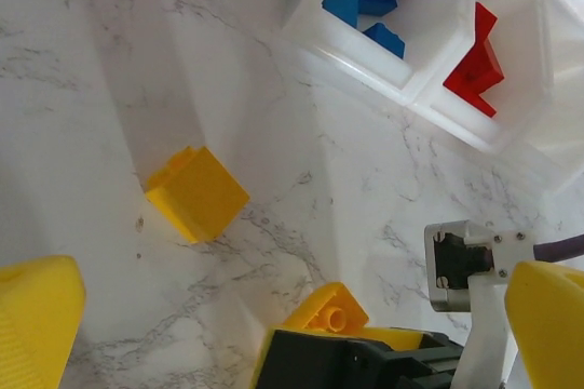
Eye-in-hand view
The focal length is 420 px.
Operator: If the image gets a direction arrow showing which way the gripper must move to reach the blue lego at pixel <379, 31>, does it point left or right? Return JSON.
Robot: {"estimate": "right"}
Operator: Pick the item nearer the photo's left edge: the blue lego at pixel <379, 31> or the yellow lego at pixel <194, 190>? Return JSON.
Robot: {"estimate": "the yellow lego"}
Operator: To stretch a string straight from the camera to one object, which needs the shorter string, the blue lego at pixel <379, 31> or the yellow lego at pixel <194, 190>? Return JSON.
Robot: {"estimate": "the yellow lego"}
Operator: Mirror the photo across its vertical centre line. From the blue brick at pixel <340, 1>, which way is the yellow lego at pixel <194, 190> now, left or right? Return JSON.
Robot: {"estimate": "right"}
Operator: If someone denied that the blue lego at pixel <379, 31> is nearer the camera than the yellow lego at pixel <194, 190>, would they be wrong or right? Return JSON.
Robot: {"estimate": "right"}
